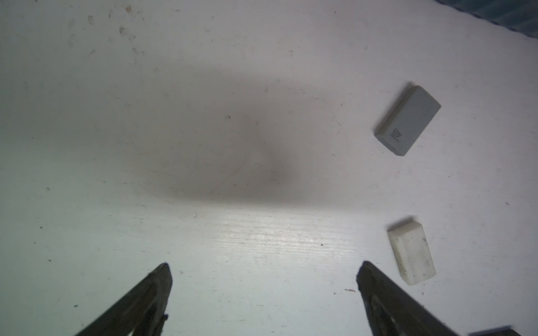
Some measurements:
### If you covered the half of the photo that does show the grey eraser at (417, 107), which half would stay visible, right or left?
left

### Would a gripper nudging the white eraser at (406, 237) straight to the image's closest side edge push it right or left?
right

